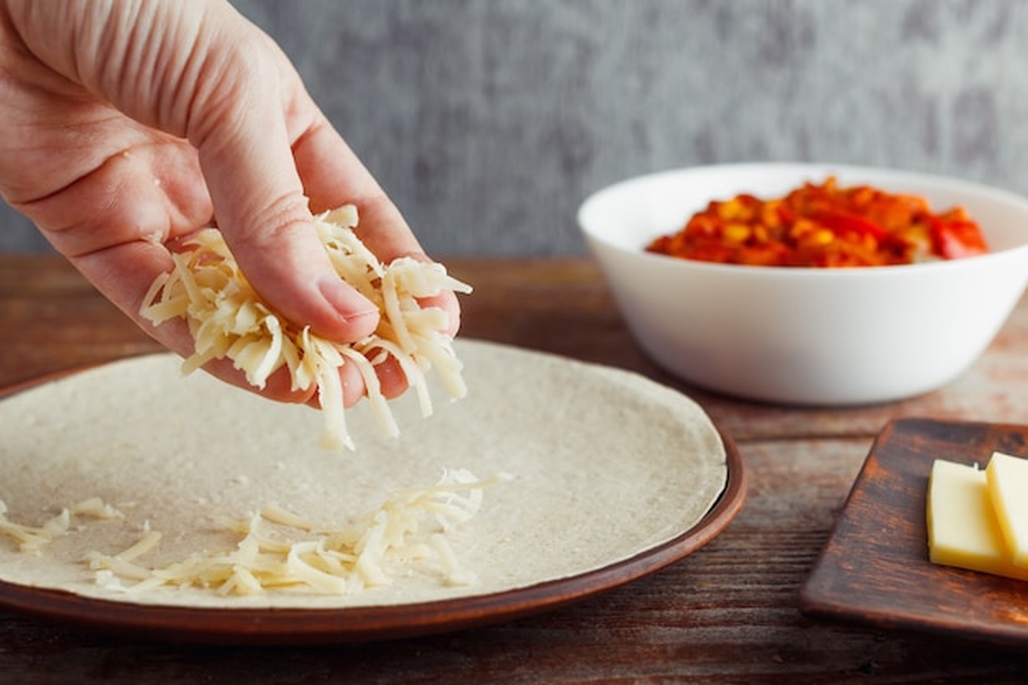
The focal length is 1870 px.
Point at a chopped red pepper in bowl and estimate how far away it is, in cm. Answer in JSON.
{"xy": [825, 229], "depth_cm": 73.1}
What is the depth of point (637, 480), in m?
0.594
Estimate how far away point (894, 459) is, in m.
0.595
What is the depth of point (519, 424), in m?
0.649
